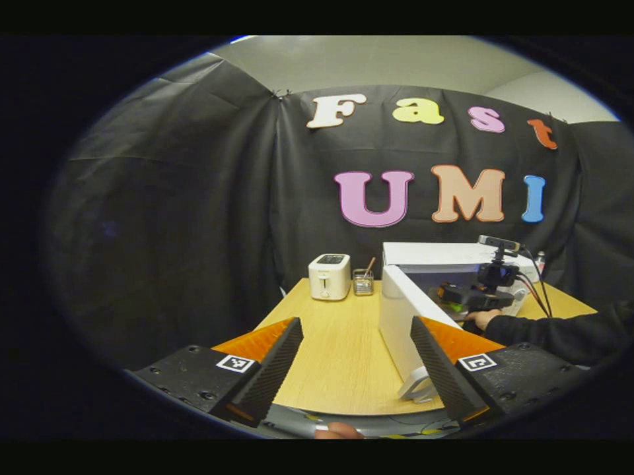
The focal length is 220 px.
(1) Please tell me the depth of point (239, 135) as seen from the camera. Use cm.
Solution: 68.6 cm
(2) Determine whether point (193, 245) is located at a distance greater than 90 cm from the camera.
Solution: No
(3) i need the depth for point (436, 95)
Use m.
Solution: 0.601 m
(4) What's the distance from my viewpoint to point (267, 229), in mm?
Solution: 910 mm
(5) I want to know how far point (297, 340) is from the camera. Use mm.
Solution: 130 mm
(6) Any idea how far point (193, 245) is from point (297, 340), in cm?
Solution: 60.5 cm
